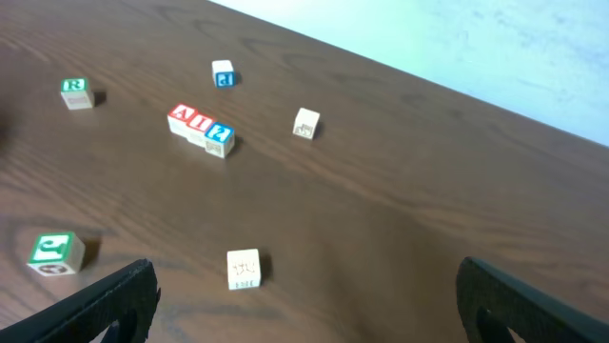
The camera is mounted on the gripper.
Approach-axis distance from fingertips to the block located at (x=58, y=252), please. 5.9 in
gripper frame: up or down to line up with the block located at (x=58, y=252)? down
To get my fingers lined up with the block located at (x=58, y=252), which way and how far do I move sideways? 8.8 in left
